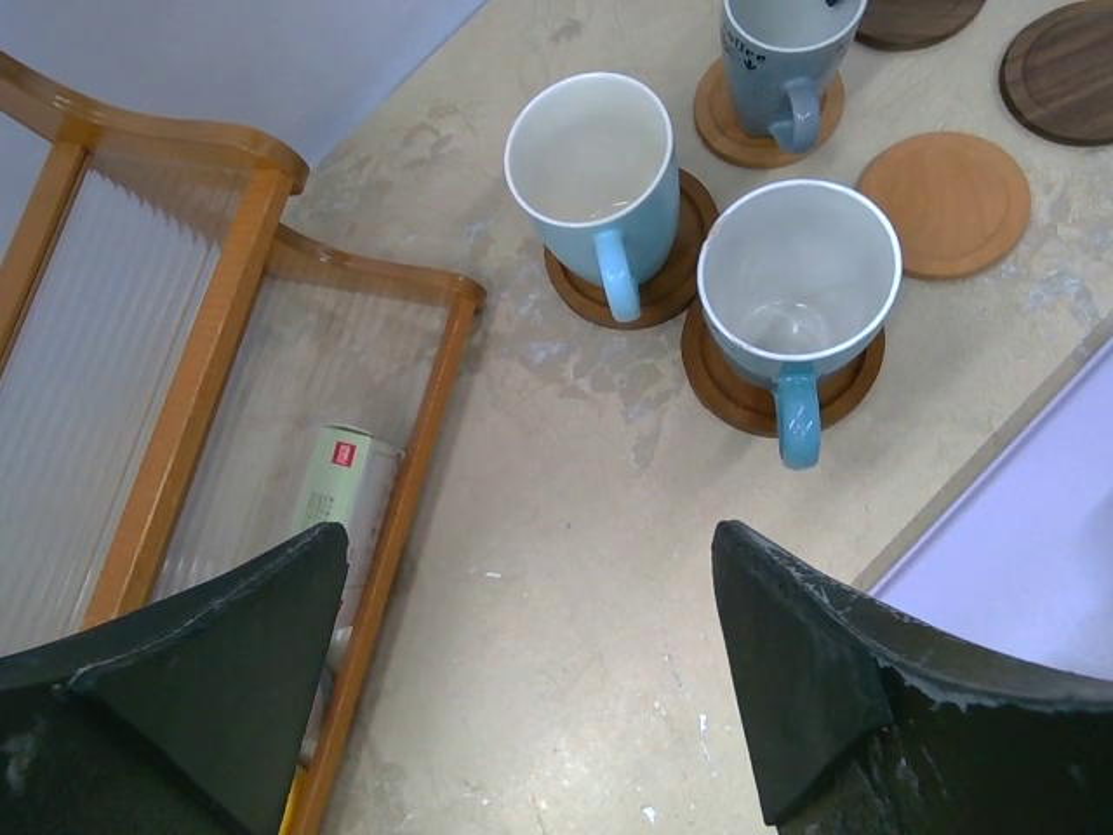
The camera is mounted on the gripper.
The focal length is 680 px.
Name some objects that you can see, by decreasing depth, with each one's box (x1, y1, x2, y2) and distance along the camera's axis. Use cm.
round wooden coaster: [694, 57, 845, 169], 42.4 cm
round wooden coaster: [544, 170, 718, 331], 40.1 cm
light blue mug: [504, 73, 680, 322], 38.0 cm
round wooden coaster: [1000, 0, 1113, 146], 37.8 cm
round wooden coaster: [682, 303, 885, 437], 37.6 cm
round wooden coaster: [859, 132, 1031, 280], 37.6 cm
light blue mug: [697, 179, 903, 470], 35.4 cm
wooden rack: [0, 54, 485, 835], 33.0 cm
light blue mug: [720, 0, 866, 153], 32.8 cm

